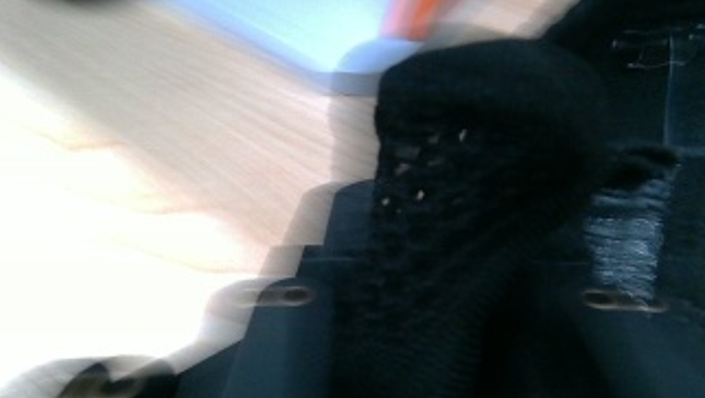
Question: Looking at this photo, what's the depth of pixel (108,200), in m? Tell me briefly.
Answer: Roughly 0.175 meters.

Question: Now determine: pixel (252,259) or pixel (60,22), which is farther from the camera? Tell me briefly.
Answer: The more distant is pixel (60,22).

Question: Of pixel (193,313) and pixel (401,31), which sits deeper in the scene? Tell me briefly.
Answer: Pixel (401,31) sits farther back.

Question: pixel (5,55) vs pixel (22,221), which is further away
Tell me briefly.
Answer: Pixel (5,55) sits farther back.

